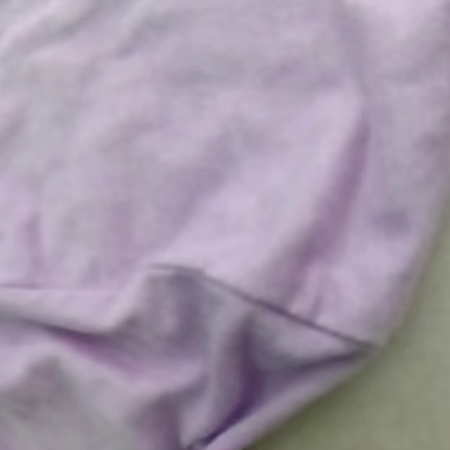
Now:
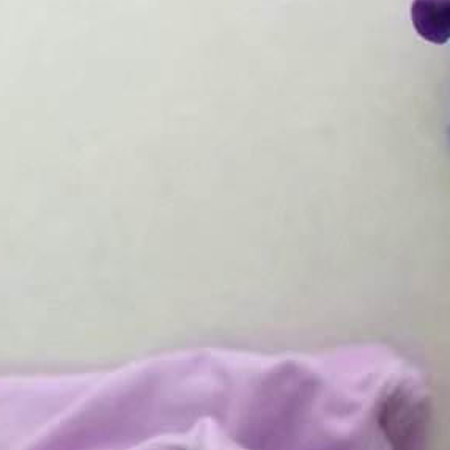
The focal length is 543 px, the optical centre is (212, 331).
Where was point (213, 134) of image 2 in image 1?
out of view
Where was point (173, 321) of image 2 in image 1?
out of view
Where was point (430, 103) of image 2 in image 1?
out of view
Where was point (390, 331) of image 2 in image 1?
out of view
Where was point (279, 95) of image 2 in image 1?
out of view
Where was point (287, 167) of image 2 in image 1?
out of view
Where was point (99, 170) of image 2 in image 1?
out of view
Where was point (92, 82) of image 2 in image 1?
out of view
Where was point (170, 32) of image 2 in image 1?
out of view
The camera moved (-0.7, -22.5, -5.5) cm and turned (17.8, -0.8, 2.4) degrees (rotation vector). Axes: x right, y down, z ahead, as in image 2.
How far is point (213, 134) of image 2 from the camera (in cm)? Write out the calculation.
In image 1: out of view, so can't triangulate
Estimated depth ≈ 19.0 cm
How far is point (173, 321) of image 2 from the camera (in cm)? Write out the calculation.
In image 1: out of view, so can't triangulate
Estimated depth ≈ 18.7 cm
